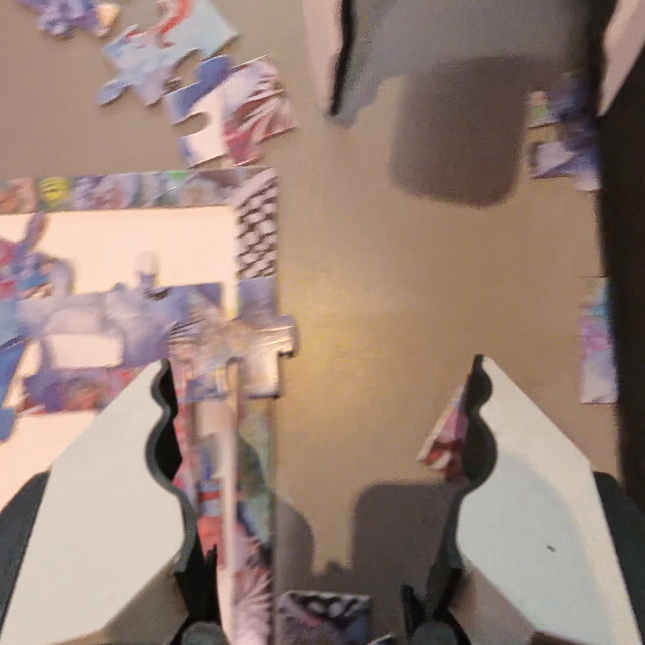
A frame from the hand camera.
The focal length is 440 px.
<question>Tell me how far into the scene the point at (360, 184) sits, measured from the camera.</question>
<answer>Roughly 18.6 centimeters.</answer>
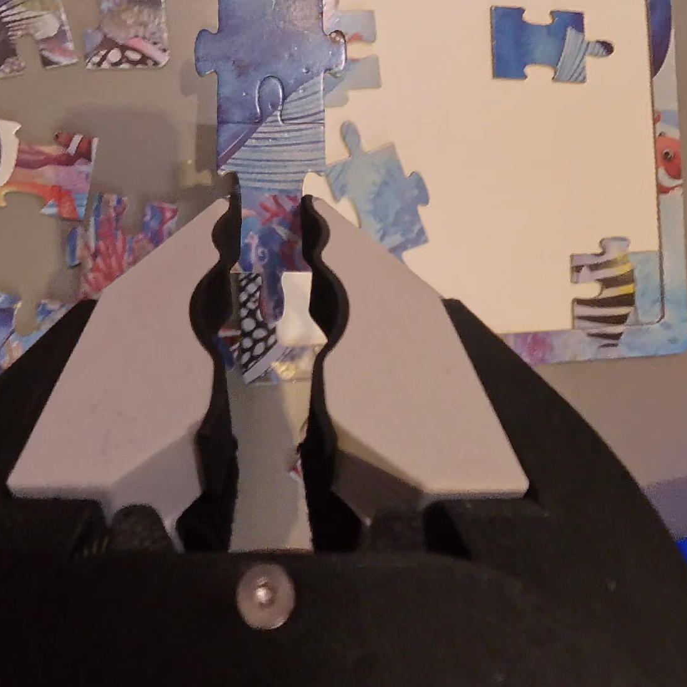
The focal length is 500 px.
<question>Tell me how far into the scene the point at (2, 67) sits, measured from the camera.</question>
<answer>Roughly 16.5 centimeters.</answer>
